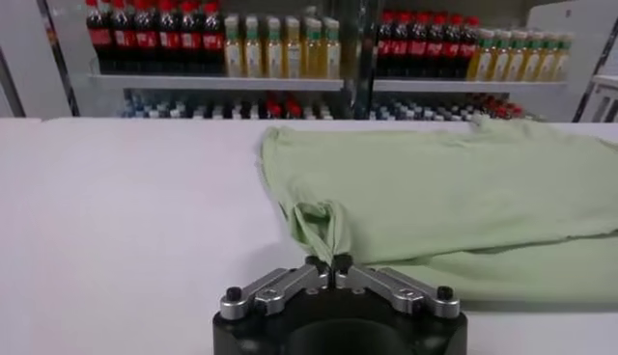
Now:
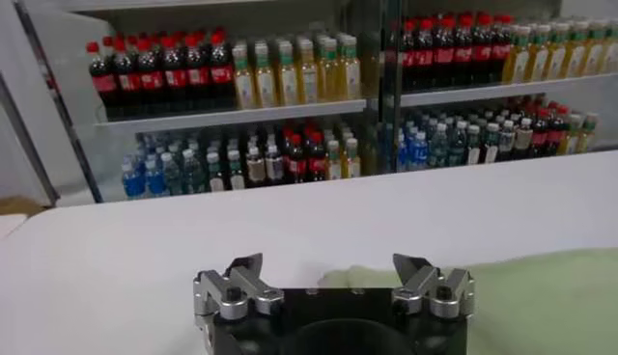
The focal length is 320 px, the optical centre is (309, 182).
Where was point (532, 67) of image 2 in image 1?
[493, 67]
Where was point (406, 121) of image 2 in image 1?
[380, 106]
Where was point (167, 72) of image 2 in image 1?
[161, 33]
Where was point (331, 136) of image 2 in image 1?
[310, 112]
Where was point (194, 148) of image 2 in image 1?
[181, 109]
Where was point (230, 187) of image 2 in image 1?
hidden
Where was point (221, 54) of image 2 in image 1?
[214, 22]
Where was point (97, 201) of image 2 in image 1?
hidden
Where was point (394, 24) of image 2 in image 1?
[375, 15]
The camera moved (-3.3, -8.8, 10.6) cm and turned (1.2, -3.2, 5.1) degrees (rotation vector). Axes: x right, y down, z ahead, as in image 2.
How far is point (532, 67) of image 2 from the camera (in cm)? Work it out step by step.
Same point in image 1: (493, 67)
Lens distortion: small
With the camera's turn undone = (493, 67) rotated by (-1.2, 3.2, -5.1) degrees = (505, 54)
Parallax in x = 505 − 532 = -27 px
Pixels from centre = 505 − 309 = 196 px
Depth = (focal length × move right − pixels from centre × move ahead) ÷ parallax = (320 × (-3.3) − 196 × 10.6) ÷ (-27) = (-1056 − 2077.6) ÷ (-27) = -3133.6 ÷ (-27) = 116.1 cm
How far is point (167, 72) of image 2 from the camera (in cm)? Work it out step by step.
Same point in image 1: (161, 33)
Lens distortion: small
With the camera's turn undone = (161, 33) rotated by (-1.2, 3.2, -5.1) degrees = (172, 57)
Parallax in y = 57 − 72 = -15 px
Pixels from centre = 57 − 182 = -125 px
Depth = (focal length × move down − pixels from centre × move ahead) ÷ parallax = (320 × (-8.8) − (-125) × 10.6) ÷ (-15) = (-2816 − (-1325)) ÷ (-15) = -1491 ÷ (-15) = 99.4 cm
